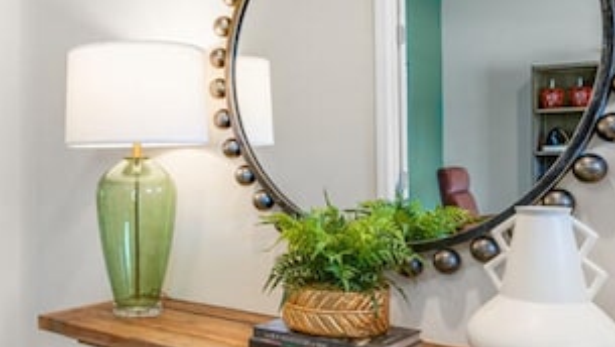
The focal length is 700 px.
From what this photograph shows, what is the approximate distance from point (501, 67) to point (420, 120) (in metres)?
0.20

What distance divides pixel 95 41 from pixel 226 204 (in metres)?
0.76

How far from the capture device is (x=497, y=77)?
158cm

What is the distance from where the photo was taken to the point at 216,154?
1.95m

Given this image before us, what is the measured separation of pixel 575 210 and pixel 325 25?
702 millimetres

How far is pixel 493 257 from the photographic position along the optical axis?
60.4 inches

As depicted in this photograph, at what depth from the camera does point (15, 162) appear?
7.78 ft

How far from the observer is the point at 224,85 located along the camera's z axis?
1.90m

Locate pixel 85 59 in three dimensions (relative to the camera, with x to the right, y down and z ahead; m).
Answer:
(-0.58, -0.30, 1.75)

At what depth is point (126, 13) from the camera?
2144mm

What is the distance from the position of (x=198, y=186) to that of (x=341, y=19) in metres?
0.62

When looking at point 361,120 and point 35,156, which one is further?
point 35,156

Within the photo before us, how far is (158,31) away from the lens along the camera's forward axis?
2.07 metres

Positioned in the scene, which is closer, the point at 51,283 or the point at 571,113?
the point at 571,113

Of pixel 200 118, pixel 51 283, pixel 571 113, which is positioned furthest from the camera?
pixel 51 283

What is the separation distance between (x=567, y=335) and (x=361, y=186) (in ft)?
2.06

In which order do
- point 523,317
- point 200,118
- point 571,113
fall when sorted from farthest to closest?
1. point 200,118
2. point 571,113
3. point 523,317

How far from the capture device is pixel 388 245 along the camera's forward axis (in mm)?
1486

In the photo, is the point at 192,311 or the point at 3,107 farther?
the point at 3,107

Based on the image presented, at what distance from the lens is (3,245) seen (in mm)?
2326

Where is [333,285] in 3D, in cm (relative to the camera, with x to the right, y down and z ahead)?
(5, 23, 146)

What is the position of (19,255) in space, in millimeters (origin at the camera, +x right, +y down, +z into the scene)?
(-1041, 295, 2380)

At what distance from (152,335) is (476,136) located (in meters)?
0.85
